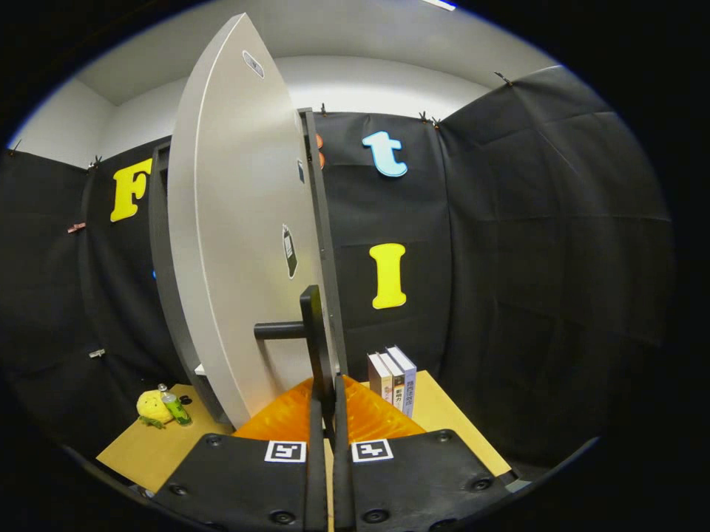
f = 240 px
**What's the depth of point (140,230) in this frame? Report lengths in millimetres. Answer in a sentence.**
Point (140,230) appears at a camera distance of 699 mm.

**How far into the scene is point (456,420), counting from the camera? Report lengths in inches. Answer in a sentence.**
The camera sees point (456,420) at a depth of 21.7 in.

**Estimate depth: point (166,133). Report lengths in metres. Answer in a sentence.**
From the viewpoint of this photo, point (166,133) is 0.742 m away.

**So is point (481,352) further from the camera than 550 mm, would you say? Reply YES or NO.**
YES

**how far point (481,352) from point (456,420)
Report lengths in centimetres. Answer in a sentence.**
The 3D distance between point (481,352) and point (456,420) comes to 45.3 cm.

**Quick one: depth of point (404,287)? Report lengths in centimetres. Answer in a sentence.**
Point (404,287) lies at roughly 102.9 cm from the camera.

